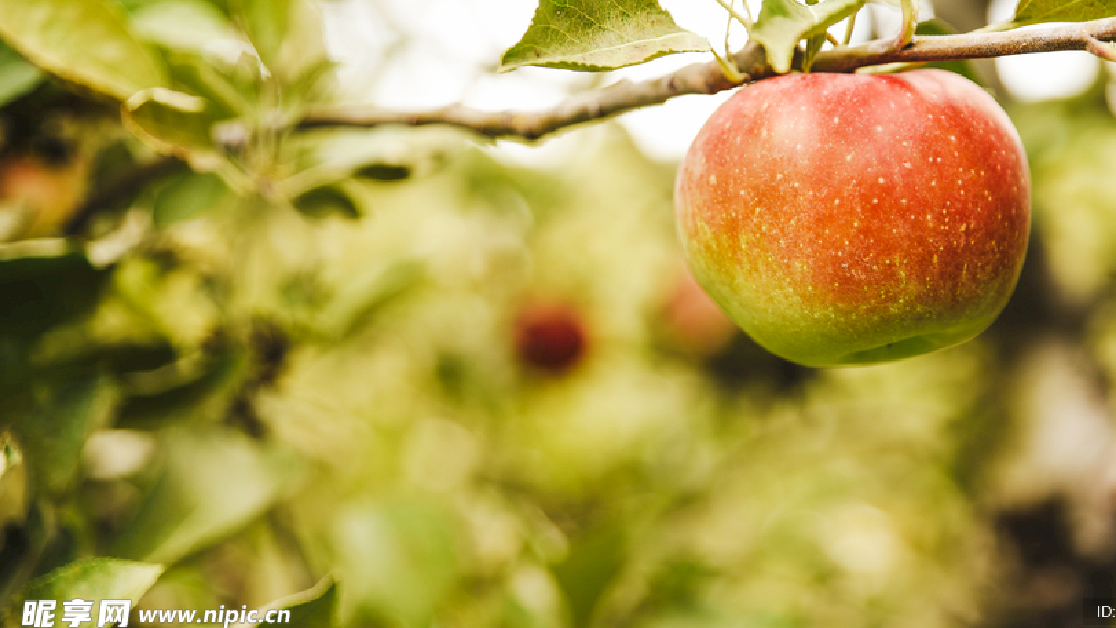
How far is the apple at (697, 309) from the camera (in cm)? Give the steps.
Edges: (674, 281), (728, 344)
True span ≈ 4.8 cm
Span in the image = √((728 - 674)² + (344 - 281)²) = 83 px
Focal length ≈ 2520 px
Distance from the camera = focal length · true span / span in the image = 2520 · 4.8 / 83 = 145.7 cm
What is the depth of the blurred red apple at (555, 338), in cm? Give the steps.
Edges: (515, 338), (587, 338)
True span ≈ 4.5 cm
Span in the image = 587 - 515 = 72 px
Distance from the camera = focal length · true span / span in the image = 2520 · 4.5 / 72 = 157.5 cm
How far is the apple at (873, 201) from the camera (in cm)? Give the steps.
Edges: (676, 218), (1030, 218)
True span ≈ 6.7 cm
Span in the image = 1030 - 676 = 354 px
Distance from the camera = focal length · true span / span in the image = 2520 · 6.7 / 354 = 47.7 cm
